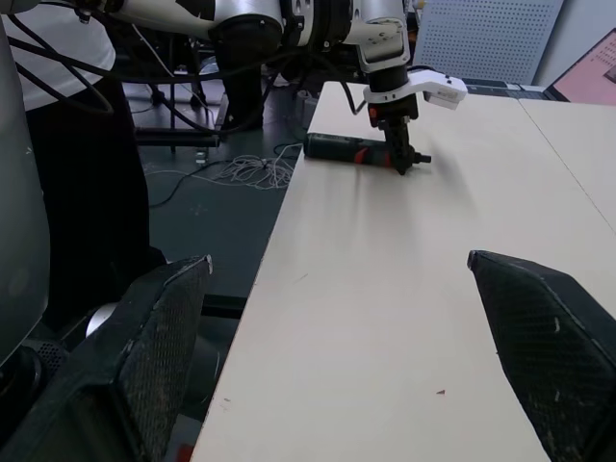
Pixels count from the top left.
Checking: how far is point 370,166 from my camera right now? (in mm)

506 mm

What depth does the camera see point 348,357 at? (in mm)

288 mm

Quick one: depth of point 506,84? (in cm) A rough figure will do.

101 cm

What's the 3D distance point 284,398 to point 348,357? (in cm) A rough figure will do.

6 cm

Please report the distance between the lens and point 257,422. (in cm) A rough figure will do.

25 cm

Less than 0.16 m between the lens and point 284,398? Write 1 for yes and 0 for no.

0

